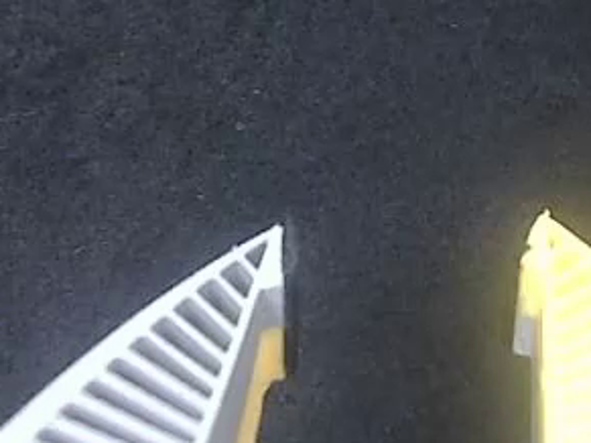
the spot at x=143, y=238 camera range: 195 millimetres
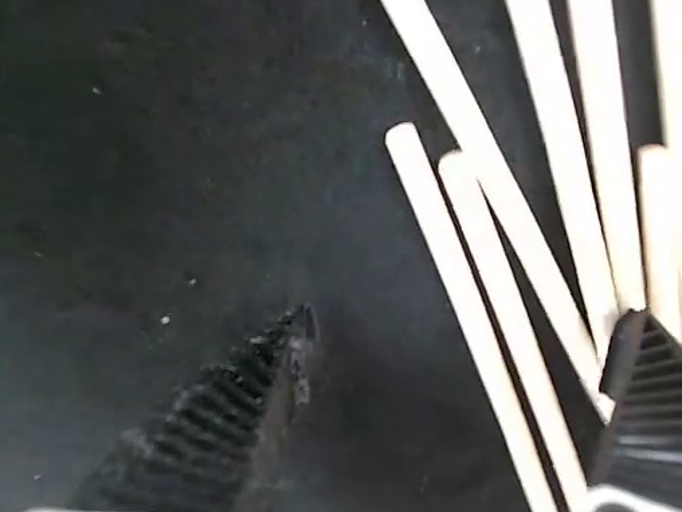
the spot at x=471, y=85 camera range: 106 millimetres
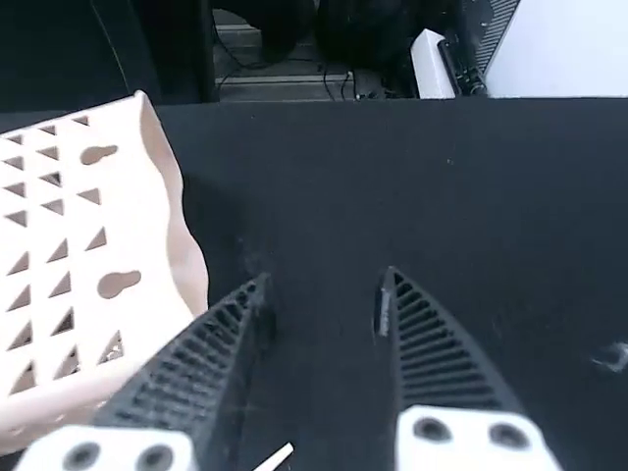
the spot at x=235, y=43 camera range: 1319 millimetres
